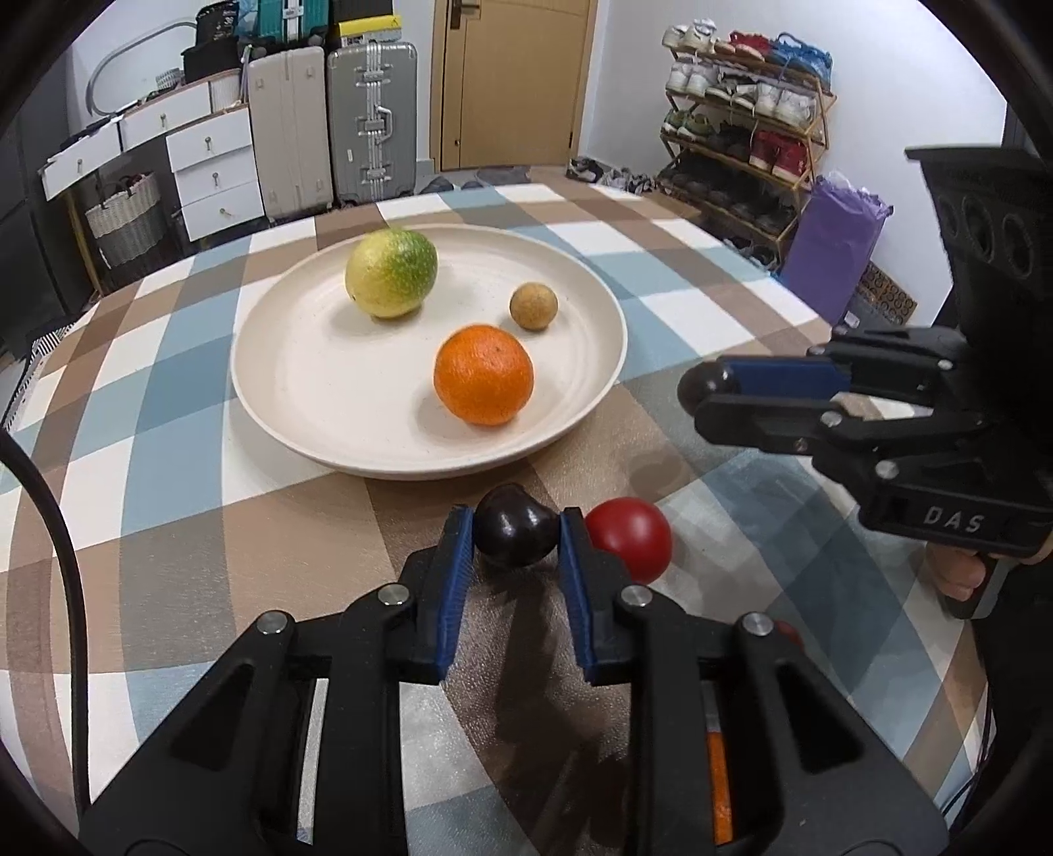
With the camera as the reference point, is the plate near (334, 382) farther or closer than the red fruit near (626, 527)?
farther
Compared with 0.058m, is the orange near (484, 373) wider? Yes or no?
no
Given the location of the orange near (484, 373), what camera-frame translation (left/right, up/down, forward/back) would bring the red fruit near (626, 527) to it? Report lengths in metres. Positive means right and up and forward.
(-0.046, 0.050, 0.032)
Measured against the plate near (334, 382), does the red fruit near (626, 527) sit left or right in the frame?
right
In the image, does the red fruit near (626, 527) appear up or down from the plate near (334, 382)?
down
